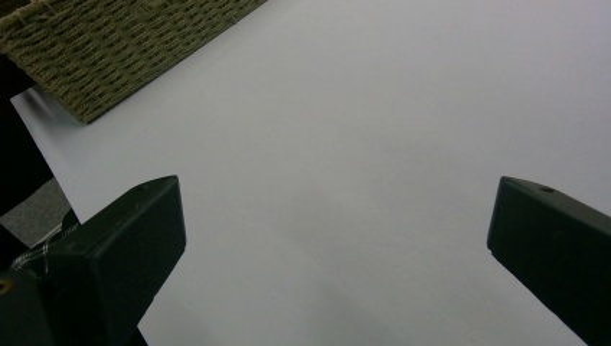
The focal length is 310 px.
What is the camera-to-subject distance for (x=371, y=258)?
208 mm

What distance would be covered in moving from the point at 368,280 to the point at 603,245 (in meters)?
0.149

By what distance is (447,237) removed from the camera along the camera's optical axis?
8.04 inches

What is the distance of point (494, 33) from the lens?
311mm

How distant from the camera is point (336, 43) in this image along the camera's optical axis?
0.360 metres

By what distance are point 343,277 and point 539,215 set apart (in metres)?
0.145

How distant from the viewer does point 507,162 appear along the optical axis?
22.6 cm

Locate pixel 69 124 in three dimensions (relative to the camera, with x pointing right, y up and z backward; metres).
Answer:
(-0.292, 0.059, -0.386)

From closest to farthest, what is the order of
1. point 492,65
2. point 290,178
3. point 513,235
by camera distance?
1. point 513,235
2. point 290,178
3. point 492,65

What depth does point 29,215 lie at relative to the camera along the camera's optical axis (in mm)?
1113

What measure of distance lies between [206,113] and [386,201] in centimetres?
21.7

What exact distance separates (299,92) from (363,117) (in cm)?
7.9

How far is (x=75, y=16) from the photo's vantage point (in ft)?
1.064

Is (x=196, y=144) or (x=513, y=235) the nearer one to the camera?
(x=513, y=235)

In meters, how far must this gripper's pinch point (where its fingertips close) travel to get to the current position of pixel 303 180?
0.146

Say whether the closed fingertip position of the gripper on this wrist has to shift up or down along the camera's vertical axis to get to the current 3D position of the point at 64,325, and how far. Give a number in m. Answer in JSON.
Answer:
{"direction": "down", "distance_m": 0.020}

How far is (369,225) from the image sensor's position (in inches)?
8.73

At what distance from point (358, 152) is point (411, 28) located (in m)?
0.183

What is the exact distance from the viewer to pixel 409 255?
0.203 metres

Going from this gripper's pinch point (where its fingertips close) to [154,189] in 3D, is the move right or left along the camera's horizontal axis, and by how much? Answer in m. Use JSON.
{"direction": "left", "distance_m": 0.048}

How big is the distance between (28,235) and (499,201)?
1413mm

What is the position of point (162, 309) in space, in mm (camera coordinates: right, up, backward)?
(-101, -96, -220)

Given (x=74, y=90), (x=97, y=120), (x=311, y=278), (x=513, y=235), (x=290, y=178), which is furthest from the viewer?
(x=97, y=120)

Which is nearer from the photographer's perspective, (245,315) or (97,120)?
(245,315)

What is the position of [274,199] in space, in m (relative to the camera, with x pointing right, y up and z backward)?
(-0.025, -0.022, -0.253)

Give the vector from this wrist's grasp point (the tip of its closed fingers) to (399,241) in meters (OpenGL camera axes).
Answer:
(0.055, -0.040, -0.098)

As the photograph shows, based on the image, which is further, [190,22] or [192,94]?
[190,22]
